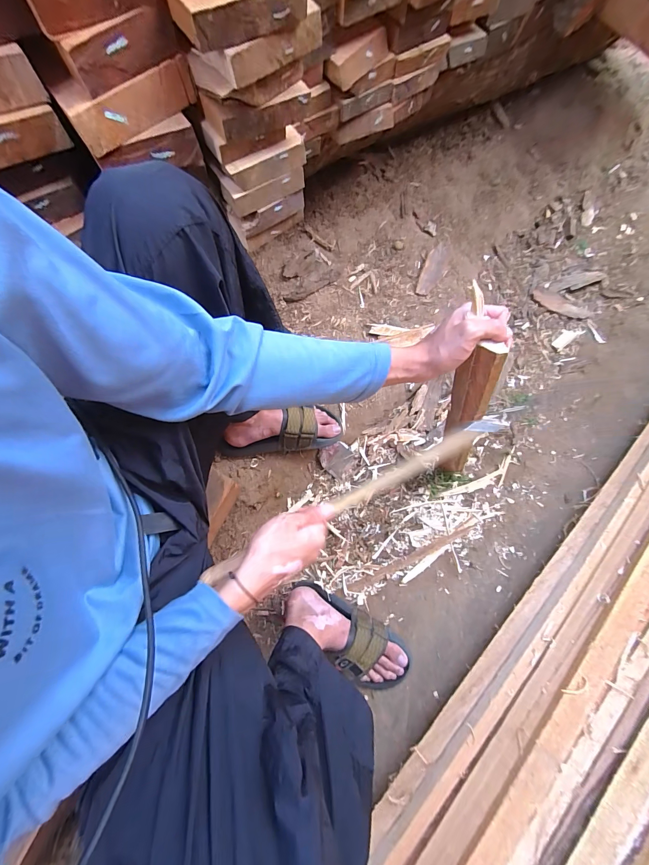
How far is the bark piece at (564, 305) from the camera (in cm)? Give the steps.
Endpoints: (531, 294), (590, 315)
Physical span ≈ 17.6 cm
Span in pixels = √((590 - 531)² + (315 - 294)²) = 63 px
Focal length ≈ 330 px
Distance = focal length × physical span / span in pixels = 330 × 17.6 / 63 = 92.2 cm
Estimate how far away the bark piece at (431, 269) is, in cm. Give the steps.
Endpoints: (442, 242), (422, 296)
Physical span ≈ 15.0 cm
Span in pixels = √((442 - 422)² + (296 - 242)²) = 58 px
Distance = focal length × physical span / span in pixels = 330 × 15.0 / 58 = 85.3 cm
